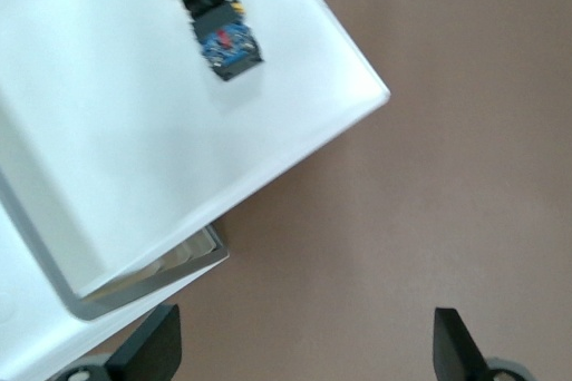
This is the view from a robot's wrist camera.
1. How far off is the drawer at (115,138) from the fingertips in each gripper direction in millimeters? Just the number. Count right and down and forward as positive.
-150, -58, +157
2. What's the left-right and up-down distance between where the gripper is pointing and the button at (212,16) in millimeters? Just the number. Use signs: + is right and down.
-73, -142
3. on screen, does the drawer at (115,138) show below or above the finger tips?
Above.
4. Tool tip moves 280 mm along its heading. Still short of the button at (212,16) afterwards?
No.
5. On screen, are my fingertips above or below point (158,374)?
Above.
